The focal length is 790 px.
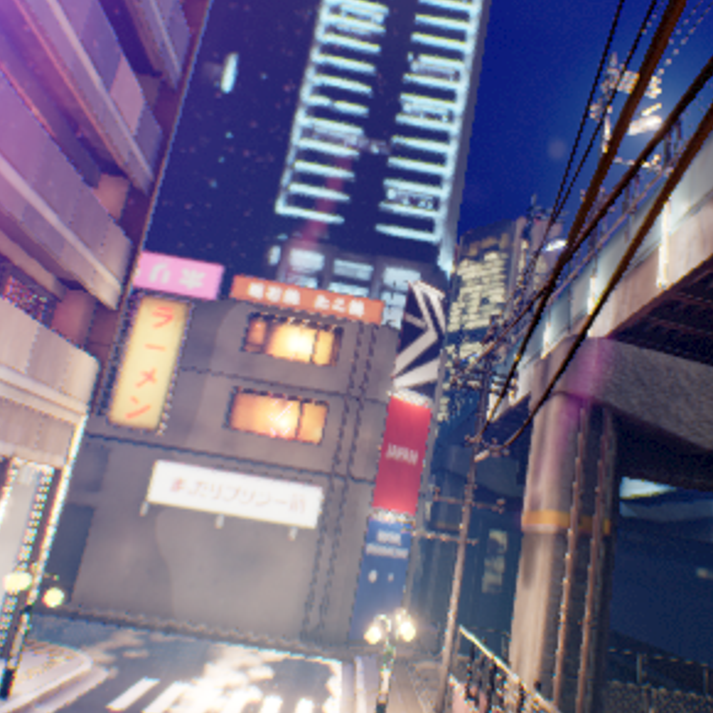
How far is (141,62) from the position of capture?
2154 cm

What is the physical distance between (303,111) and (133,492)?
42.1 metres

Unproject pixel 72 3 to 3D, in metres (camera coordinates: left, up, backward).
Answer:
(5.23, 6.61, -14.78)

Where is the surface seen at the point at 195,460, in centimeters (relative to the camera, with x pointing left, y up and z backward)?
(579, -375, -2999)

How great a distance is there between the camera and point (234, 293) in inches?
1227

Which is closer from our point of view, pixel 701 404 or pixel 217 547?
pixel 701 404

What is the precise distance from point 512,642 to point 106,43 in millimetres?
16879

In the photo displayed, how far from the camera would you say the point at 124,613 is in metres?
28.2

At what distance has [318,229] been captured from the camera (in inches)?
2420

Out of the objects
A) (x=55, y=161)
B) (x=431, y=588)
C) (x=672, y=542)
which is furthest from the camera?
(x=672, y=542)

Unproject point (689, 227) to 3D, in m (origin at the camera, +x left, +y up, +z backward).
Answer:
(-6.22, 2.41, -13.98)

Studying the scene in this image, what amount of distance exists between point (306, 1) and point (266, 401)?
47170 mm

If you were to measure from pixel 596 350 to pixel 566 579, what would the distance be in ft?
17.4

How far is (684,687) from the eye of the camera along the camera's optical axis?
2957 cm

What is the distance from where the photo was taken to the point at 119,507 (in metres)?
29.7

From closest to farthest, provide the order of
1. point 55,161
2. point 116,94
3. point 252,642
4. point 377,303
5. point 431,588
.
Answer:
point 55,161 → point 116,94 → point 252,642 → point 377,303 → point 431,588

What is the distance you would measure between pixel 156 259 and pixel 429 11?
4526cm

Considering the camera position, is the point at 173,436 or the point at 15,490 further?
the point at 173,436

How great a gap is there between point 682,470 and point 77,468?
21.3 meters

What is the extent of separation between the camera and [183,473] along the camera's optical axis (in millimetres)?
29674

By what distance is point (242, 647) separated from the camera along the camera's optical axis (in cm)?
2624

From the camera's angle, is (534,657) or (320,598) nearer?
(534,657)

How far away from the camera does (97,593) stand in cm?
2907
